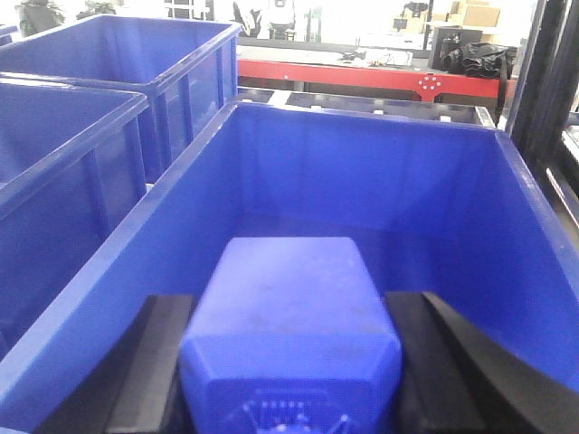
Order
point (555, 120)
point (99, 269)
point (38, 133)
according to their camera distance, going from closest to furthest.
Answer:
point (99, 269), point (38, 133), point (555, 120)

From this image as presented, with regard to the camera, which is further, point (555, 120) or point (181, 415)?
point (555, 120)

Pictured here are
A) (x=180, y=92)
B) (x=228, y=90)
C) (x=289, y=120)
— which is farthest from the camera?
(x=228, y=90)

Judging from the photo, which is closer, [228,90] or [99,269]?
[99,269]

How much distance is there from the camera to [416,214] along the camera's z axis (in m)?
0.621

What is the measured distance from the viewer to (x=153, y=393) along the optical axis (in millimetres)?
76

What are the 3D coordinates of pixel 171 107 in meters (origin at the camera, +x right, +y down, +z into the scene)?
(-0.186, -0.151, 0.715)

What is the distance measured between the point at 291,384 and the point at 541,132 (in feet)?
2.951

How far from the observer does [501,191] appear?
1.581ft

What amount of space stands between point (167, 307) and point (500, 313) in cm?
42.0

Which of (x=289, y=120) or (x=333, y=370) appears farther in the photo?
(x=289, y=120)

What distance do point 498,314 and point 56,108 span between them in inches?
24.26

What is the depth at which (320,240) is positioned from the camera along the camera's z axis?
0.389 ft

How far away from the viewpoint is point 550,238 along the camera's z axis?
36.6cm

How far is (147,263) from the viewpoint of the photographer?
374 mm

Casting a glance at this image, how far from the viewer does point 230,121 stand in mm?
565

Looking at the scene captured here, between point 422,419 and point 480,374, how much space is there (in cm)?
1.3

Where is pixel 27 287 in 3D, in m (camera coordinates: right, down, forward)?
(-0.253, 0.083, 0.439)

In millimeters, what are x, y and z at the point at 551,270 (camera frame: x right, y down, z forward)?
(204, 54, 352)

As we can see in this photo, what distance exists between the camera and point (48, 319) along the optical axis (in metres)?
0.279

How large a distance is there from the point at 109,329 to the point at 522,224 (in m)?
0.363

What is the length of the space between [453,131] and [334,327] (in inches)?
20.65

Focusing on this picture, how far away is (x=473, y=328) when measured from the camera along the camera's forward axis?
0.301ft
